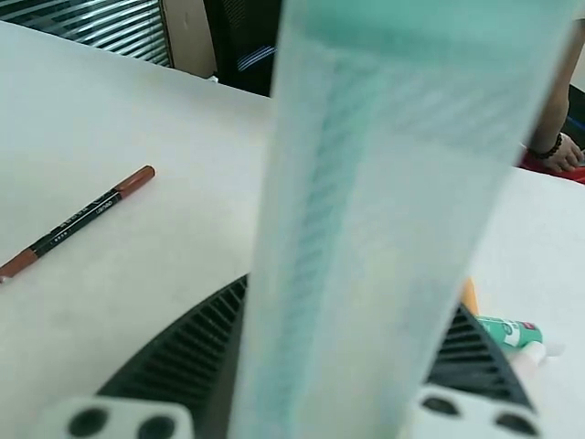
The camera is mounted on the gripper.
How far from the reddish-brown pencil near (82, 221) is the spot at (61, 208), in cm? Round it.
3 cm

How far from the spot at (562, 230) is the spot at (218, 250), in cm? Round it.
31 cm

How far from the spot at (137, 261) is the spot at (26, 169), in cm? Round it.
14 cm

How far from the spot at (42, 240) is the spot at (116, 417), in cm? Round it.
26 cm

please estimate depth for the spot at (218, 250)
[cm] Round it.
30 cm

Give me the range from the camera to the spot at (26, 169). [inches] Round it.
13 in

